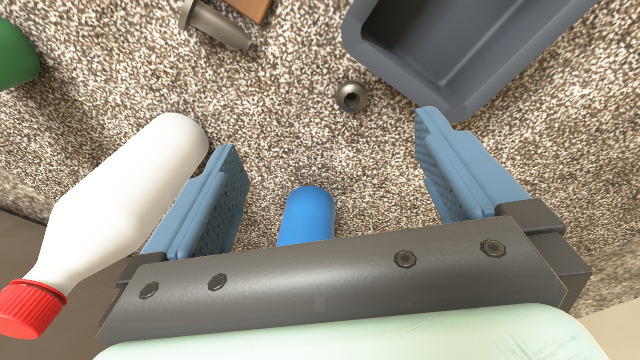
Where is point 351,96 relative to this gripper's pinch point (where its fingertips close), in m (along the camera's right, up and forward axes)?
(0.030, 0.069, 0.135)

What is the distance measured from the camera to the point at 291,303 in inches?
2.25

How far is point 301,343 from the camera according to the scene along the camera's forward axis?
0.164ft

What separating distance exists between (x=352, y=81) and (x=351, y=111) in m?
0.029

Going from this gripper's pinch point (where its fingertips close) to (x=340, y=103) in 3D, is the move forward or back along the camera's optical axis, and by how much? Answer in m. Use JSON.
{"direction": "forward", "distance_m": 0.126}

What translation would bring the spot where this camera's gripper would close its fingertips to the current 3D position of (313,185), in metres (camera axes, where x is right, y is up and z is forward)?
(-0.011, -0.024, 0.212)

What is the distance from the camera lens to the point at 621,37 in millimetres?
239

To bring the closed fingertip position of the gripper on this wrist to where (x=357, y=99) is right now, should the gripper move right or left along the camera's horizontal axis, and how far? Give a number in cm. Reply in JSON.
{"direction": "right", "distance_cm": 3.5}

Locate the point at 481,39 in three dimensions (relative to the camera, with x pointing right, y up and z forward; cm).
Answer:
(14.1, 12.3, 24.4)

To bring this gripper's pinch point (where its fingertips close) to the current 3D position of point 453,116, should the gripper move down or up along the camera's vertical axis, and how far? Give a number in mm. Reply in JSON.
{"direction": "up", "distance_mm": 37}

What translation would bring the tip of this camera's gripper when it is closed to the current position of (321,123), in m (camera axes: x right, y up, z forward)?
(-0.001, 0.046, 0.156)

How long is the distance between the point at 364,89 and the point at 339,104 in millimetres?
28

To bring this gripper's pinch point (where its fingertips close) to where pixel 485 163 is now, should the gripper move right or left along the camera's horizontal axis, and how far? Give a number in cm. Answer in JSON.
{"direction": "right", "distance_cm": 5.2}

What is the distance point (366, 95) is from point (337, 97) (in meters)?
0.028

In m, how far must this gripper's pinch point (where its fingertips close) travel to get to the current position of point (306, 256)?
0.094

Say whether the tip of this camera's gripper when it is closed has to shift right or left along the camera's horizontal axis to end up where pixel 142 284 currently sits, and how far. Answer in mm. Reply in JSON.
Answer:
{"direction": "left", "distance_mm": 47}

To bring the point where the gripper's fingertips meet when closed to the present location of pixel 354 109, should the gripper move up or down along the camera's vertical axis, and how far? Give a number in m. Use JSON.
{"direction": "up", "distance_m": 0.054}

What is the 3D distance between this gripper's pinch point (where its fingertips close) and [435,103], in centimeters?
12.9

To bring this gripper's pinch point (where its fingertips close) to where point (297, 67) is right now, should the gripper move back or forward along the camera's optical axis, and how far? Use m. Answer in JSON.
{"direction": "forward", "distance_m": 0.121}

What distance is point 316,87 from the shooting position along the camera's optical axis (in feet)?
0.932
